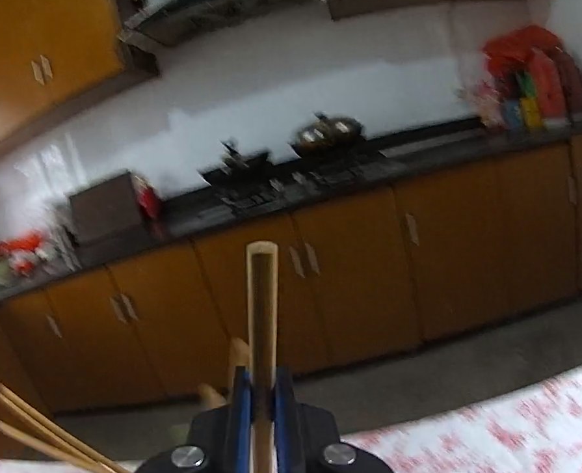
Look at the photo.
* **less depth (the point at <400, 129> vs the point at <552, 89>):** the point at <552, 89>
* **z offset the point at <328, 30> from the point at <400, 272>:** 1 ft
* **the point at <313, 327> z-depth:** 5 ft
* **measured depth of the point at <52, 73>:** 5 ft
* **sensor-to-point at <571, 175> distance:** 4 ft
* **true distance the point at <400, 129> to the point at <571, 175>:** 3 ft
* **dist the point at <328, 30> to the point at <313, 327>:** 4 ft
